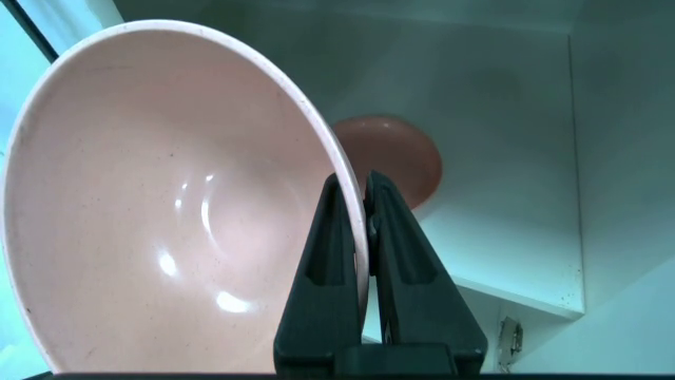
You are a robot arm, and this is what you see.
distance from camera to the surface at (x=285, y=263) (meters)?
I'd estimate 0.159m.
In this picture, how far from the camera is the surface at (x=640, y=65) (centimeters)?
The surface at (x=640, y=65) sits about 31.2cm away.
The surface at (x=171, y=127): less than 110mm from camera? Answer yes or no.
no
